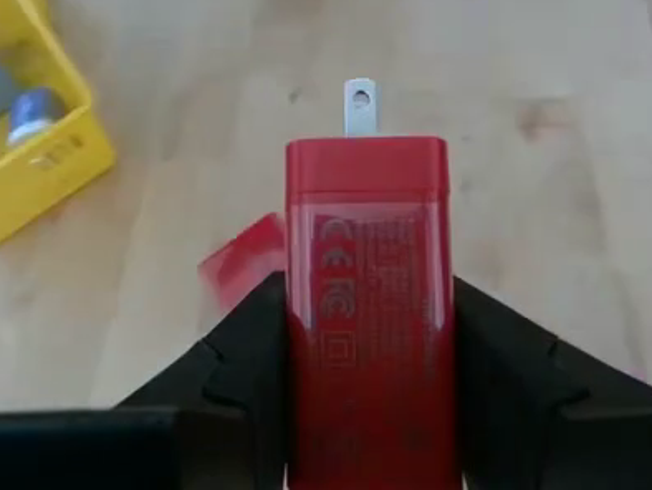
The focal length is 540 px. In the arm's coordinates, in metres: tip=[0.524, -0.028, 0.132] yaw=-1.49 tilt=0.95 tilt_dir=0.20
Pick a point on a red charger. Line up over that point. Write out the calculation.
Red charger: pixel (371, 283)
Spot straight below the gripper: (356, 290)
Gap right in the picture: about 0.004 m
Gap up in the picture: about -0.009 m
Picture right, in the arm's axes = (cos(yaw), sin(yaw)) = (cos(-1.49), sin(-1.49)) = (0.081, -0.997)
Picture up, in the arm's axes = (-sin(yaw), cos(yaw)) = (0.997, 0.081)
Move = gap right * picture right + gap up * picture up = 0.004 * (0.081, -0.997) + (-0.009) * (0.997, 0.081) = (-0.009, -0.005) m
Goal = tip + move = (0.524, -0.028) + (-0.009, -0.005) = (0.515, -0.033) m
Length of the move = sqrt((-0.009)^2 + (-0.005)^2) = 0.010 m
Lined up before the move (within 0.02 m)? 0.010 < 0.02, so yes
